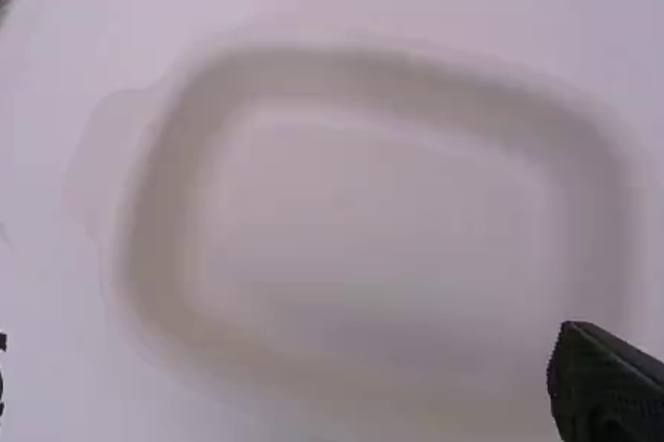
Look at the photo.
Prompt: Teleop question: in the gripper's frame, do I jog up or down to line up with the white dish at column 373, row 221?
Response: Down.

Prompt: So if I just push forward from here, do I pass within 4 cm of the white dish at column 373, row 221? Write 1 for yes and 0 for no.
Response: 0

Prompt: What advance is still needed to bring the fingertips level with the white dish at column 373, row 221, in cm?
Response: Roughly 14 cm.

